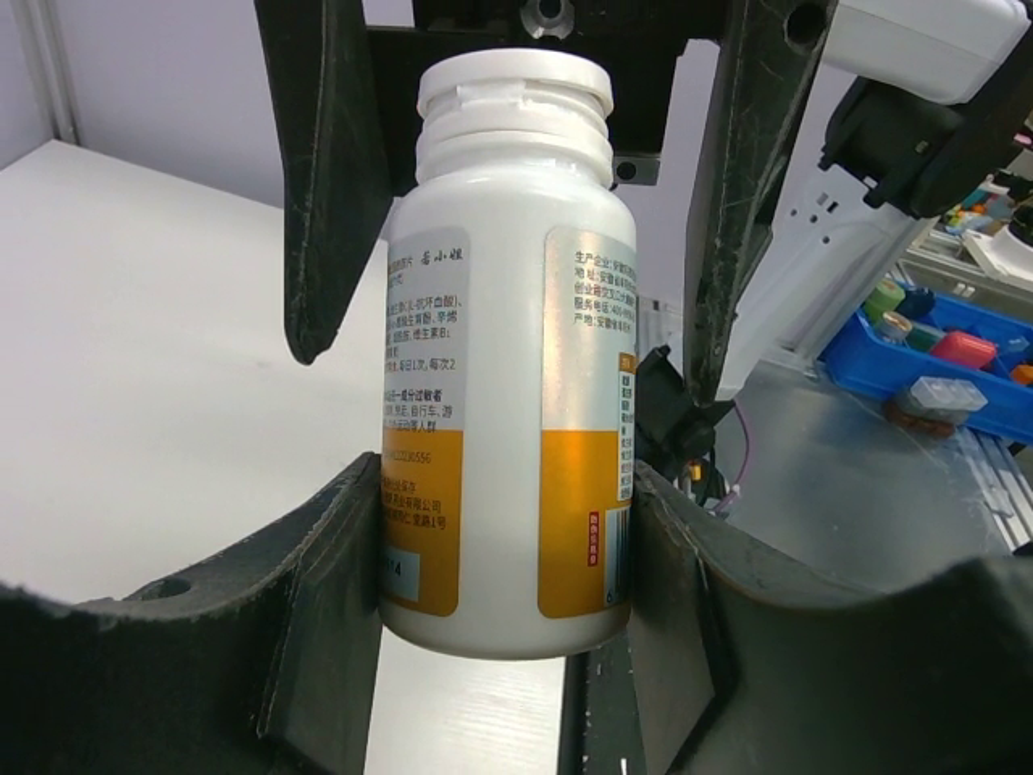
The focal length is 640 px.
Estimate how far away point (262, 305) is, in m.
0.670
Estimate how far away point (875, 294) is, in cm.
85.1
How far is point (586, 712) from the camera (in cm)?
47.2
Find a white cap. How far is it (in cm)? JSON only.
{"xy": [543, 65], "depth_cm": 11.1}
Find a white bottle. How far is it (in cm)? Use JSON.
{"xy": [510, 364], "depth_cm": 10.5}
